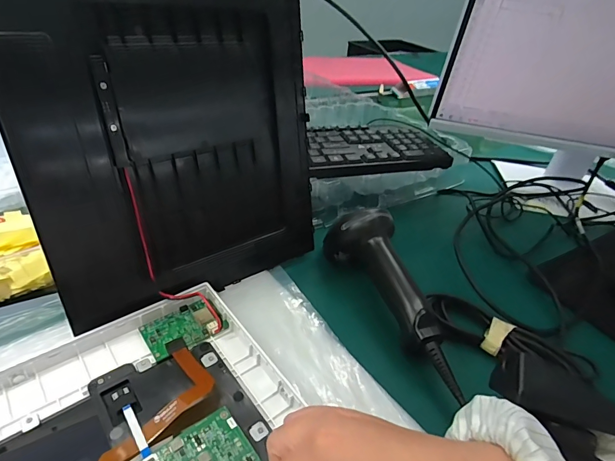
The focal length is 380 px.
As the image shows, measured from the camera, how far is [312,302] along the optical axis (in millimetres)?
373

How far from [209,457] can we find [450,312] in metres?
0.256

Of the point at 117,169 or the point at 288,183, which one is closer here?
the point at 117,169

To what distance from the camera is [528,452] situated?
186 millimetres

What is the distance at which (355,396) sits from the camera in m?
0.296

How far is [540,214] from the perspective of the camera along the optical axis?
543 millimetres

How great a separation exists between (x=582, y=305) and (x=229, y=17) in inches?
20.27

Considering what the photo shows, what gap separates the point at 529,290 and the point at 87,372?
1.492 feet

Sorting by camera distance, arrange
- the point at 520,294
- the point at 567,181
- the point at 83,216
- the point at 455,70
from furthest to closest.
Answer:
the point at 567,181, the point at 455,70, the point at 520,294, the point at 83,216

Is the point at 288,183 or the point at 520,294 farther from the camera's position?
the point at 520,294

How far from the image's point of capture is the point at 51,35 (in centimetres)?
23.1

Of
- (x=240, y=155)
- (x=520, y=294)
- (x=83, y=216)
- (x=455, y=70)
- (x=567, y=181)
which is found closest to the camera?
(x=83, y=216)

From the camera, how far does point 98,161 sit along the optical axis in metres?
0.267

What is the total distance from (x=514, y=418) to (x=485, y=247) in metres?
0.327

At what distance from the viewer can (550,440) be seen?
7.70 inches

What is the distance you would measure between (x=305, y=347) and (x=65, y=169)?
22.7 cm

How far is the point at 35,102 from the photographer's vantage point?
23.5cm

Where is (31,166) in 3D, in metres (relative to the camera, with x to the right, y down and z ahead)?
(-0.178, -0.042, 0.242)

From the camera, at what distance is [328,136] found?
0.522 meters

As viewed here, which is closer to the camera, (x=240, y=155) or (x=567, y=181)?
(x=240, y=155)

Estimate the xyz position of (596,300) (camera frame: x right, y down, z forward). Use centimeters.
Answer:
(34.7, 8.4, 46.2)

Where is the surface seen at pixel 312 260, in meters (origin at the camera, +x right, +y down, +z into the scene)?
(0.005, 0.035, 0.438)

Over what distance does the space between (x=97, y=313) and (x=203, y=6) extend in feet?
0.829
